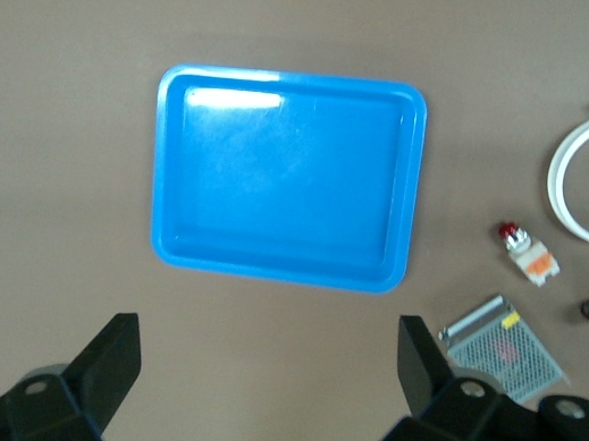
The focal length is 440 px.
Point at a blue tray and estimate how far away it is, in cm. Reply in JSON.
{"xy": [286, 171], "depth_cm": 57.4}
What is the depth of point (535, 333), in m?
0.573
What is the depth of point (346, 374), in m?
0.606
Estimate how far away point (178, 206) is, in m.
0.594
